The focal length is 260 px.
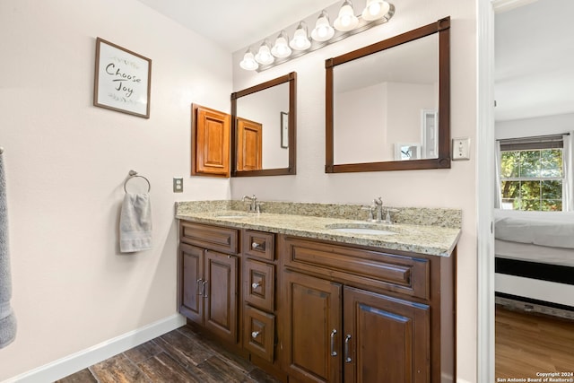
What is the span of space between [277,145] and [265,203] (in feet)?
1.52

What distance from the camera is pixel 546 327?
1.90m

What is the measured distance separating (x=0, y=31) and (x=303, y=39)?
63.0 inches

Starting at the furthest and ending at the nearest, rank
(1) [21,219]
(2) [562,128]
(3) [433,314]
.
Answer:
1. (2) [562,128]
2. (1) [21,219]
3. (3) [433,314]

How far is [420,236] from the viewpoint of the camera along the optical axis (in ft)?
3.57

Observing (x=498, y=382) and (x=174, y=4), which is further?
(x=174, y=4)

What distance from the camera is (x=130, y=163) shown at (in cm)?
170

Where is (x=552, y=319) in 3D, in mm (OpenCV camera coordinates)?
(2047, 987, 2018)

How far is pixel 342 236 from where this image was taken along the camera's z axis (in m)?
1.08

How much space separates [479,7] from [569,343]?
83.9 inches

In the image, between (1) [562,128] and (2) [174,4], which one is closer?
(2) [174,4]

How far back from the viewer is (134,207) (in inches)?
65.3

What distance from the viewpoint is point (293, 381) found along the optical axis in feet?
4.31

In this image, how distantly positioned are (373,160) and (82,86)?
1.75 metres

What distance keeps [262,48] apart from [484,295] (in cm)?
209

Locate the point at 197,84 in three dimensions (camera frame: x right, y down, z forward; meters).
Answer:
(-0.71, -0.85, 2.08)

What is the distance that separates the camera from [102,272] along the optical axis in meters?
1.59

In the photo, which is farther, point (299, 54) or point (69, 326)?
point (299, 54)

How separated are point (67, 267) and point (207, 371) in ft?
3.19

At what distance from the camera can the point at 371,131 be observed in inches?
64.2

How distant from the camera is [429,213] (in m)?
1.39

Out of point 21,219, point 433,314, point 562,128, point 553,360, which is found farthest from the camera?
point 562,128

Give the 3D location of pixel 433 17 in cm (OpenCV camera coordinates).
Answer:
(79, -93, 141)
